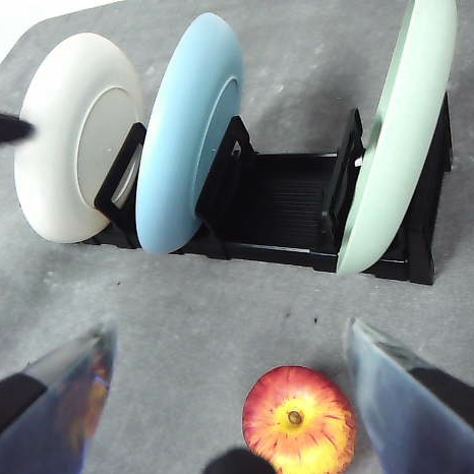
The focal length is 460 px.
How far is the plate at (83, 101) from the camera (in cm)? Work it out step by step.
Physical size ~ 19.2 cm
Opposite edges: (42, 236), (104, 39)
Apparent size = sqrt((104 - 42)**2 + (236 - 39)**2) = 207 px
Distance from the camera = focal length * physical size / apparent size = 460 * 19.2 / 207 = 42.7 cm
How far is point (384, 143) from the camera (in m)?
0.220
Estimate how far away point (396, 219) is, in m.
0.249
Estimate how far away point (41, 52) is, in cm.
86.1
